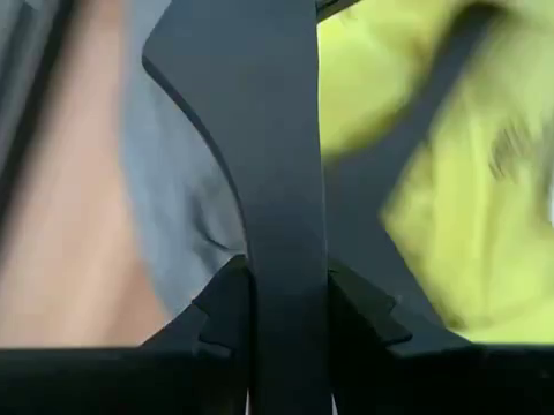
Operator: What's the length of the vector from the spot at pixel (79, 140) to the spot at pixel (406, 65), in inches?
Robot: 9.7 in
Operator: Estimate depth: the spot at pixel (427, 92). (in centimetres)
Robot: 20.9 cm
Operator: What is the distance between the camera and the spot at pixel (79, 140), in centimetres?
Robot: 29.3 cm
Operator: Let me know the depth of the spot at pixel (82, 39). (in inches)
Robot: 11.7 in
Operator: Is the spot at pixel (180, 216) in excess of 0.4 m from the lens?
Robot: No
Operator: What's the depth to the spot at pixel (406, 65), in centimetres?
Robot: 20.5 cm
